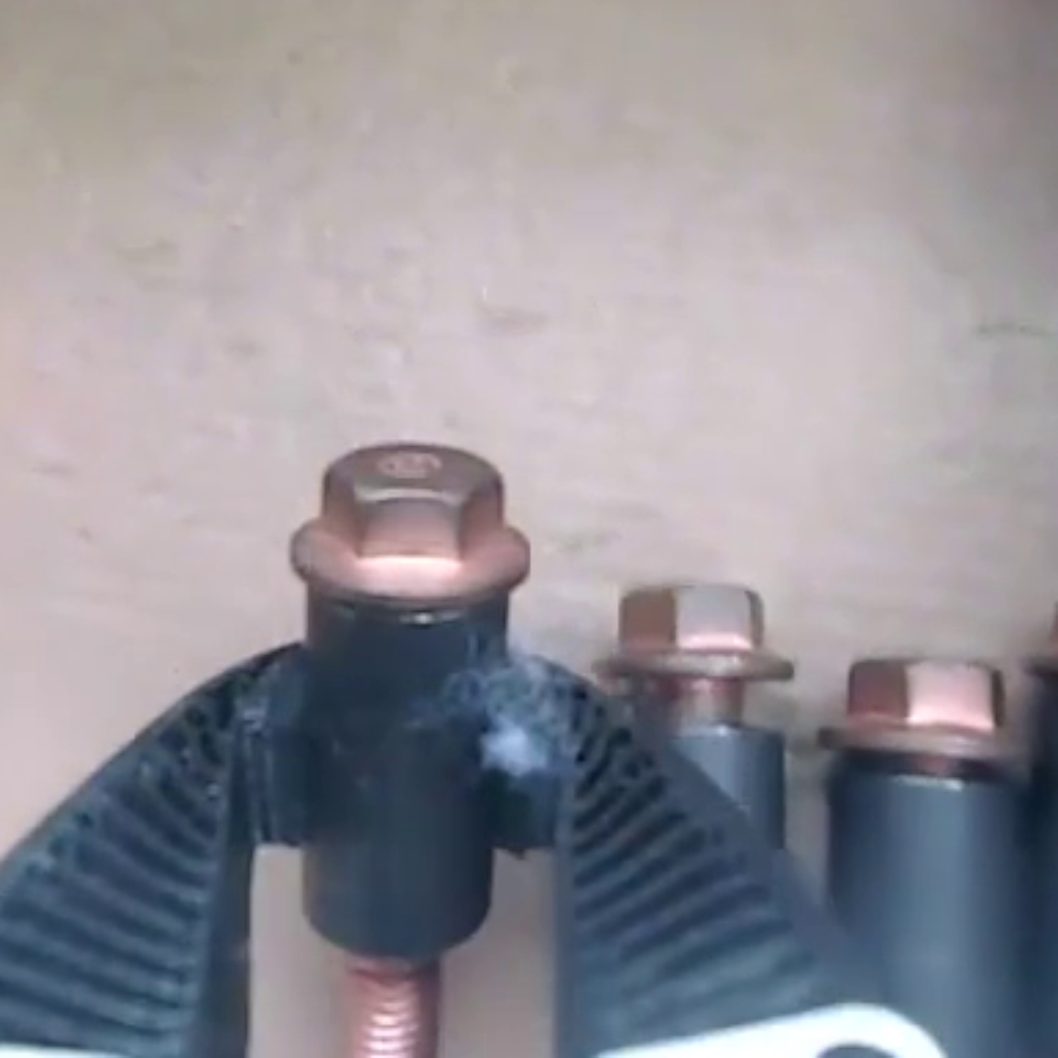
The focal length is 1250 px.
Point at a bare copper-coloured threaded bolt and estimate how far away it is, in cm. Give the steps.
Position in the image: (691, 652)
Edge pixels: (614, 652), (773, 652)
Span in the image = 773 - 614 = 159 px
Physical span ~ 1.7 cm
Distance = focal length * physical span / span in the image = 1250 * 1.7 / 159 = 13.4 cm
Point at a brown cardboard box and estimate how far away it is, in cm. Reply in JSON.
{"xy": [839, 185], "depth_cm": 16.6}
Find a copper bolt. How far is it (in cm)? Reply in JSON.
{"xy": [394, 996], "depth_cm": 11.7}
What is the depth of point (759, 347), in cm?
16.2
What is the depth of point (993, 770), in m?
0.124
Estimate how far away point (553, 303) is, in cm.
17.0
